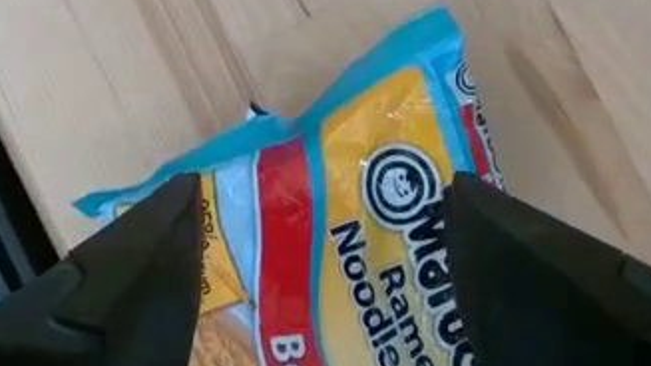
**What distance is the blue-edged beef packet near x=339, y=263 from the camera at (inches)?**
About 6.7 inches from the camera.

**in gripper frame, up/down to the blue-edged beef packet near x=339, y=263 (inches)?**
Looks like 1.8 inches down.

